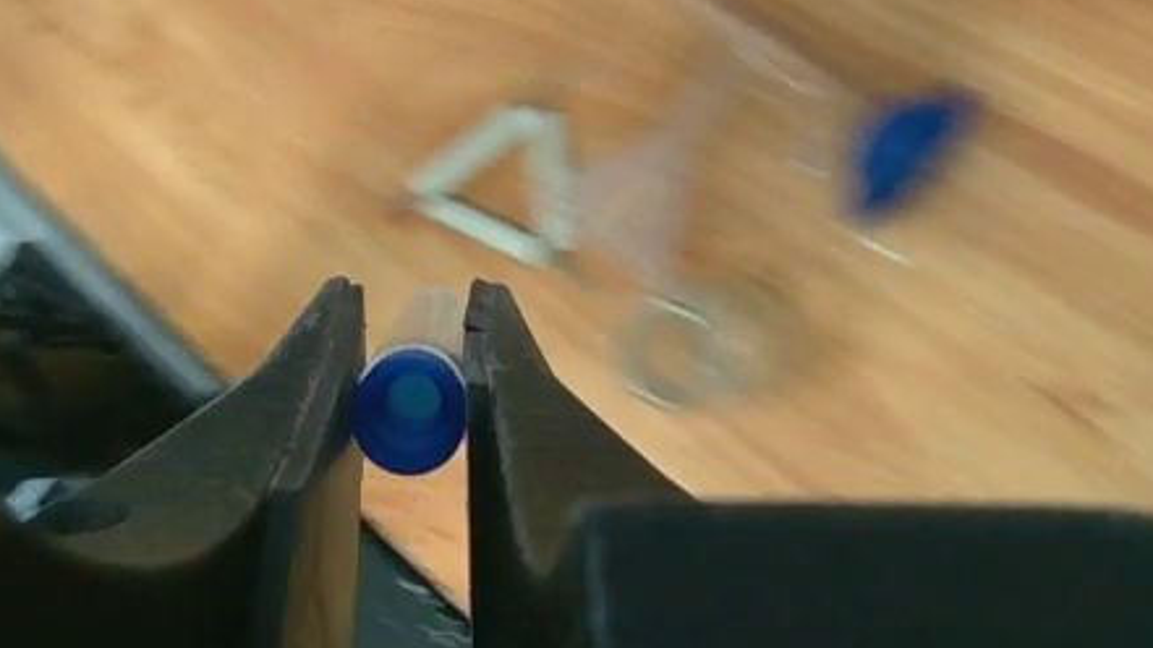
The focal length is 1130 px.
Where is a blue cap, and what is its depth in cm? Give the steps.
Pixel: (409, 408)
Edge pixels: (410, 343), (410, 474)
Size in the image = 474 - 343 = 131 px
Physical size ≈ 1.4 cm
Depth = focal length × physical size / size in the image = 1130 × 1.4 / 131 = 12.1 cm
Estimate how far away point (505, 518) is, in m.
0.075
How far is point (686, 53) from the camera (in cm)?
43.5
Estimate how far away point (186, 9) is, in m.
0.560
